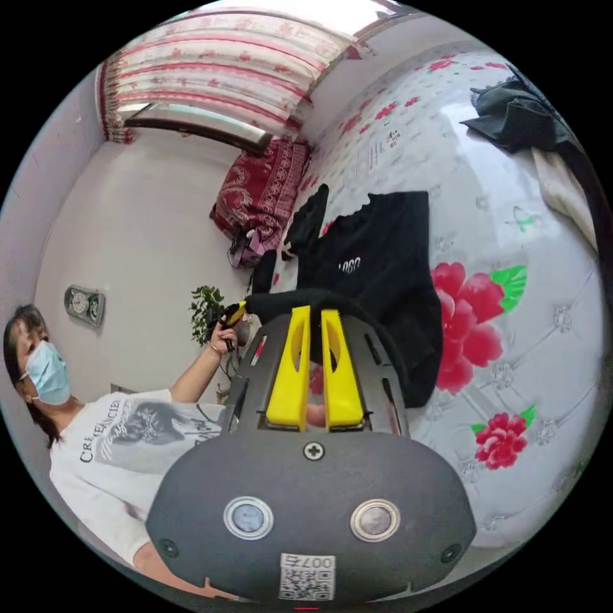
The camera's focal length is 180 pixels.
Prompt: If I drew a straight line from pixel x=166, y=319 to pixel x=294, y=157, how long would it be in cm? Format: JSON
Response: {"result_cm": 176.4}

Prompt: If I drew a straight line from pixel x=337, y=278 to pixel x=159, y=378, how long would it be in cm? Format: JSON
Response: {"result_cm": 166.3}

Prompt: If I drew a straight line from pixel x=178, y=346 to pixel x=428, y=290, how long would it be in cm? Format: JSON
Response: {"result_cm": 171.4}

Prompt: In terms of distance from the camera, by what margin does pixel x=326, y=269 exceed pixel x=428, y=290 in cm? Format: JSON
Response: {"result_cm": 27.3}

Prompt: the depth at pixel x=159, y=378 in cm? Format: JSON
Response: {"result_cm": 117.1}

